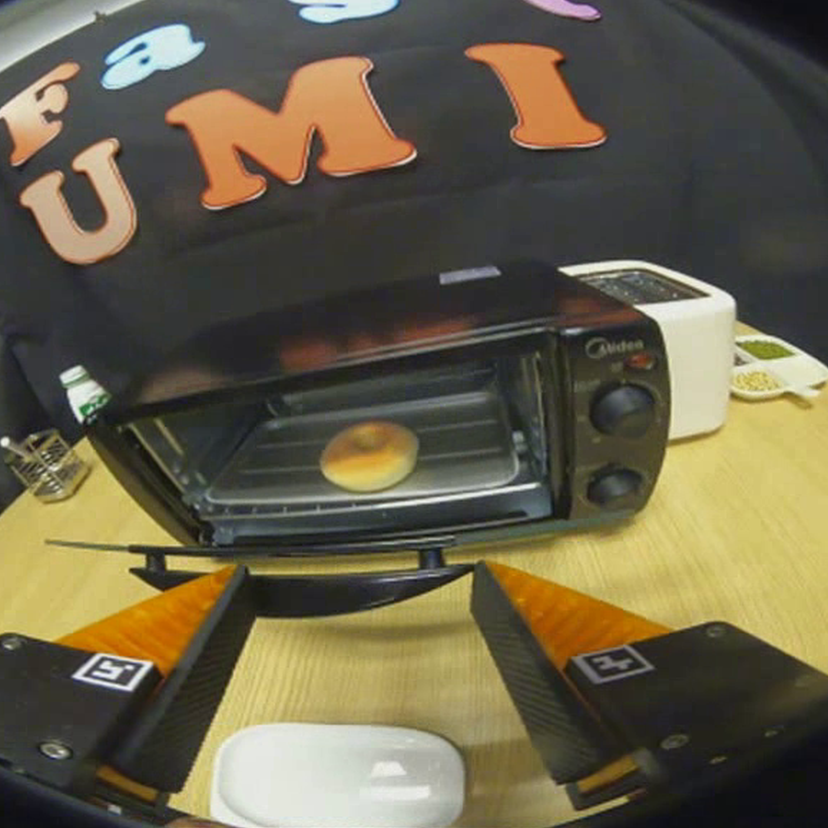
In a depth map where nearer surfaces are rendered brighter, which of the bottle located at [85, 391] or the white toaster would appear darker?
The bottle.
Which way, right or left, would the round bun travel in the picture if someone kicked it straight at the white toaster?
Right.
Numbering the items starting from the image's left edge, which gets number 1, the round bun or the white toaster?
The round bun.
